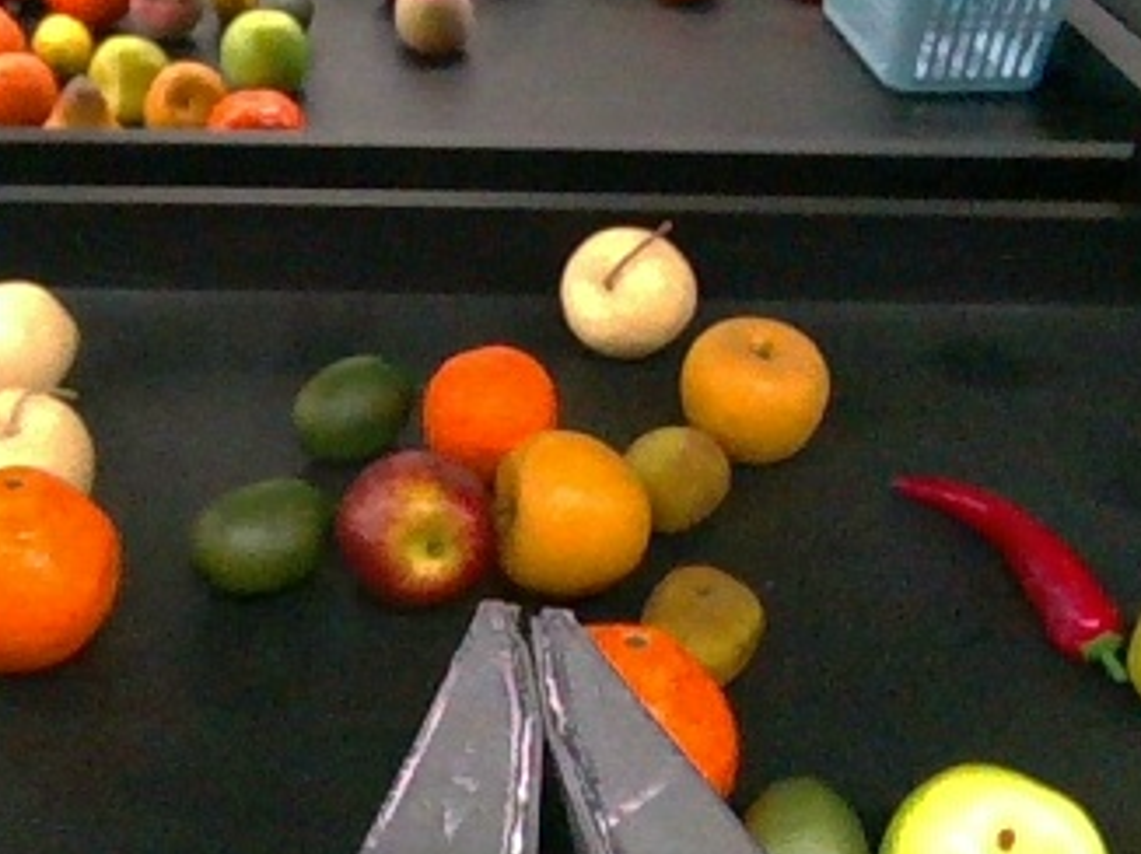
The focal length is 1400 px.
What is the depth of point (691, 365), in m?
0.84
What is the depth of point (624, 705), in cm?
8.6
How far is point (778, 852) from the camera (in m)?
0.55
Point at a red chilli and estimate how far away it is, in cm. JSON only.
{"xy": [1079, 617], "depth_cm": 68.1}
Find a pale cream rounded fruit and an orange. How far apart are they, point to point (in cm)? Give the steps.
Pale cream rounded fruit: pixel (628, 285), depth ≈ 89.7 cm
Orange: pixel (22, 554), depth ≈ 64.4 cm
Gap in the image plane ≈ 34.9 cm
Depth gap = 89.7 - 64.4 = 25.3 cm
Distance = √(gap in the image plane² + depth gap²) = √(34.9² + 25.3²) = 43.1 cm
